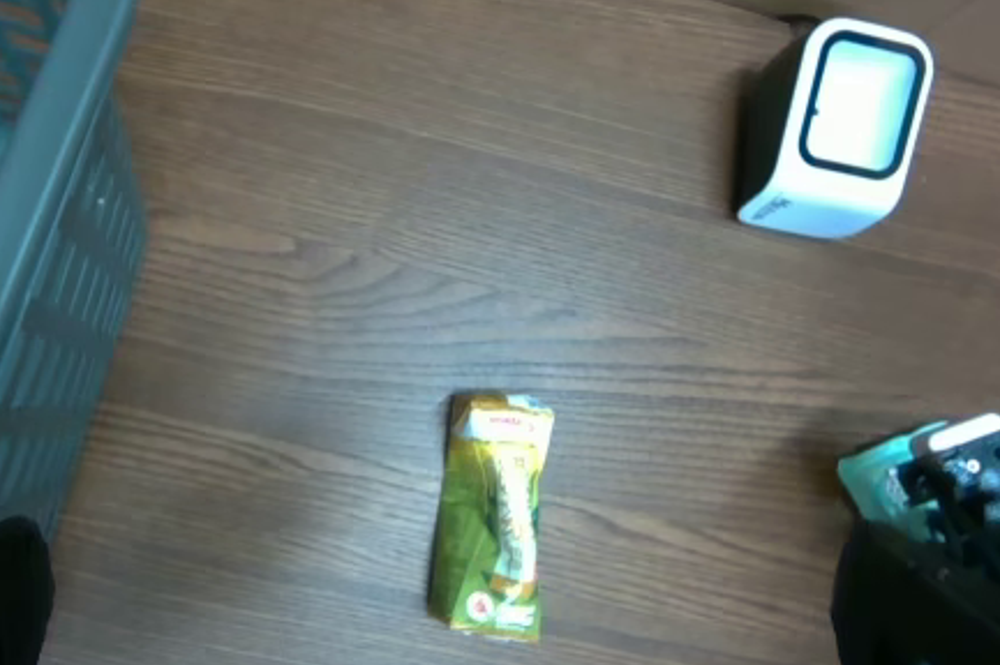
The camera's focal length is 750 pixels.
Side to side, the width of the small white barcode scanner is about 11.0 centimeters.
Judging from the image, the wipes packet is about 12.9 centimeters long.
Judging by eye, the small white barcode scanner is 46.5 centimeters from the camera.
